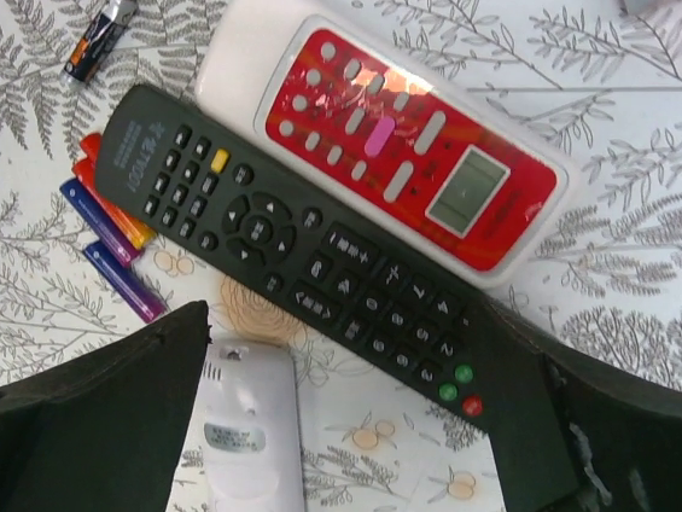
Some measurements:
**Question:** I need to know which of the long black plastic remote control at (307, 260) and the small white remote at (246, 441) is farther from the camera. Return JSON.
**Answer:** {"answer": "small white remote"}

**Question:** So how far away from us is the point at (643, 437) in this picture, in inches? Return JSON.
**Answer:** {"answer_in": 2.5}

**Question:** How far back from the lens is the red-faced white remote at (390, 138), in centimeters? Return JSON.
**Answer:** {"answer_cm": 15.8}

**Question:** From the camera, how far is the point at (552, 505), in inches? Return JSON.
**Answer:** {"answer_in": 3.6}

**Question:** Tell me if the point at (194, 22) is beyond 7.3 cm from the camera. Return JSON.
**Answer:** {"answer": true}

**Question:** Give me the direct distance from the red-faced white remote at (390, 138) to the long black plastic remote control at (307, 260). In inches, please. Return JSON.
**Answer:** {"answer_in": 2.0}

